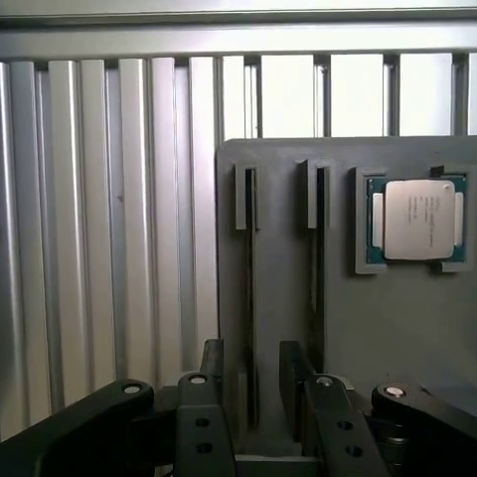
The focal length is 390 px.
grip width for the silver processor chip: 39 millimeters
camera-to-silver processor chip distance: 207 millimeters
